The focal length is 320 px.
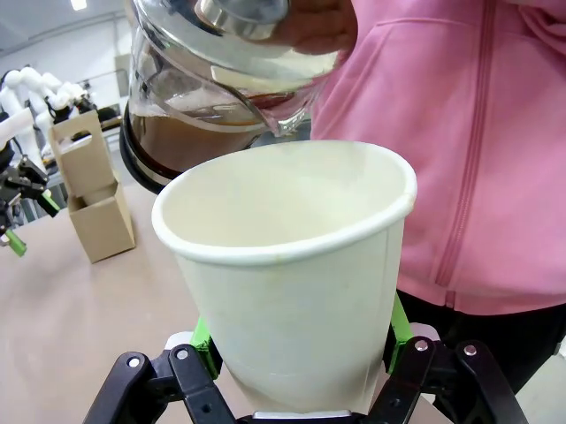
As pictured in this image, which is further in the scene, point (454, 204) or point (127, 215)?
point (127, 215)

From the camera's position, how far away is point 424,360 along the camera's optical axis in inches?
3.37

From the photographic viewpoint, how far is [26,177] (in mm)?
367

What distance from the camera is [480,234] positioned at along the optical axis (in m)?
0.190

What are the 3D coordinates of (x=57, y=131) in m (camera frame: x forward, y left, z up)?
(0.418, 0.364, 0.141)

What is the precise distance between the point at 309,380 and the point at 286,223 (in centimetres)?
6.6

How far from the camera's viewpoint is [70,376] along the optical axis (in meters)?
0.261

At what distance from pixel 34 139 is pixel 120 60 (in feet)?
14.669

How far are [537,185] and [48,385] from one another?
0.470 meters

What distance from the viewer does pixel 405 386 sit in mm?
77

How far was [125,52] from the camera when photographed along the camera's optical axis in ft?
16.422

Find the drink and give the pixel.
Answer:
(177, 141)

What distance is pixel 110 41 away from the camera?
475.9cm

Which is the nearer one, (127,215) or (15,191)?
(15,191)

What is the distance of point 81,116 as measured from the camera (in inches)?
17.29

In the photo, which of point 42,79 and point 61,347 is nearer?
point 61,347

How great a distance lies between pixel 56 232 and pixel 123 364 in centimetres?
65.9

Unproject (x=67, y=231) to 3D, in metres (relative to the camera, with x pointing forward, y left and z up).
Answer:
(0.575, 0.452, -0.028)
